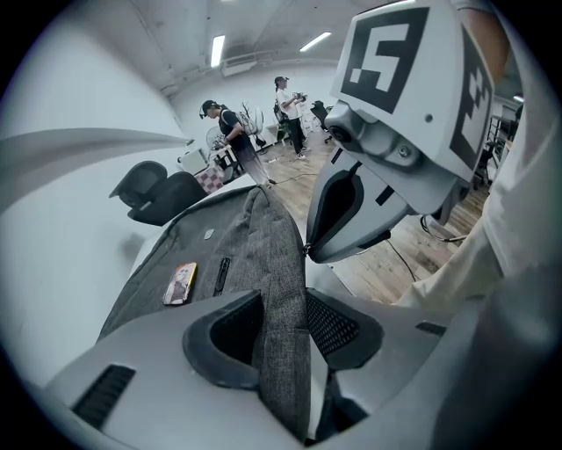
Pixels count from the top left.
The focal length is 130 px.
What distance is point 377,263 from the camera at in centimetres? About 82 cm
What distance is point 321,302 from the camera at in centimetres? About 7 cm
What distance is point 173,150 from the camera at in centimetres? About 186 cm
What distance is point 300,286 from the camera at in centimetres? About 10 cm
